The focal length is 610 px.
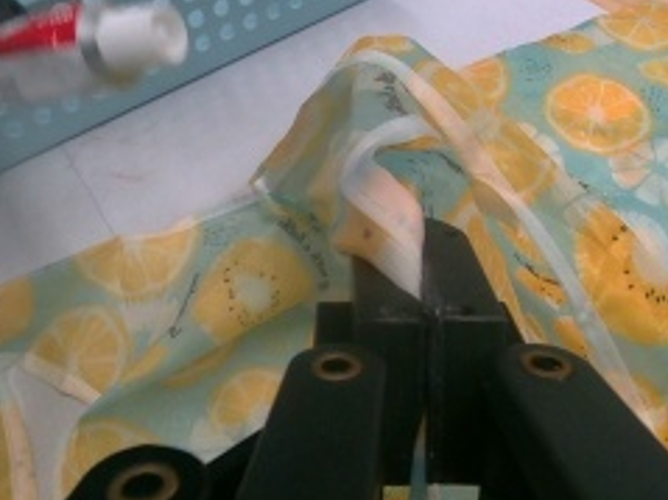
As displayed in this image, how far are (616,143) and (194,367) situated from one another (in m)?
0.22

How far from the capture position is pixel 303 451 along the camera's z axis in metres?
0.06

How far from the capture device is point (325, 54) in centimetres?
34.5

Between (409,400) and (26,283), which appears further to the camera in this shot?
(26,283)

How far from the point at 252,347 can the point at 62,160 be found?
0.16 meters

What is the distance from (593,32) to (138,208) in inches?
10.10

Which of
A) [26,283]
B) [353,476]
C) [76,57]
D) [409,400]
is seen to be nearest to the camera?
[353,476]

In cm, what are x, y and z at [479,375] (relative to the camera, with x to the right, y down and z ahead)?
(1.9, 1.6, 7.9)

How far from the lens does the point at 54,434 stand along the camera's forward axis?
23.0 cm

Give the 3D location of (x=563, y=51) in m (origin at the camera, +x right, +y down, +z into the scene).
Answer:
(0.122, -0.106, 0.317)

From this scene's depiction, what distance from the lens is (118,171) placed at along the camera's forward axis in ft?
1.00

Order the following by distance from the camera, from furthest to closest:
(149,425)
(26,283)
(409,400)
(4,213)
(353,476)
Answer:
1. (4,213)
2. (26,283)
3. (149,425)
4. (409,400)
5. (353,476)

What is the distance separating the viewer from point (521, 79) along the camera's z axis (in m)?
0.31

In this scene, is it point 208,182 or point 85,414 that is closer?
point 85,414

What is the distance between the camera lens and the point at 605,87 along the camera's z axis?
304 millimetres

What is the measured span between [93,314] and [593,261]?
0.653 ft

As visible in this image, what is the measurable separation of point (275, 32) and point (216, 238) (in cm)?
15.7

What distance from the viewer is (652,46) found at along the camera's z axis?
313 mm

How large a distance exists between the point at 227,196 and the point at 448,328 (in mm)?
225

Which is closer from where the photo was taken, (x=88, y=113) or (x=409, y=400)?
(x=409, y=400)

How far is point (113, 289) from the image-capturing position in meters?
0.25

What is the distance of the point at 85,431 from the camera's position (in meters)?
0.22

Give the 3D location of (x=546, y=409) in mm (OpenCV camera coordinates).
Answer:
(23, 17, 65)
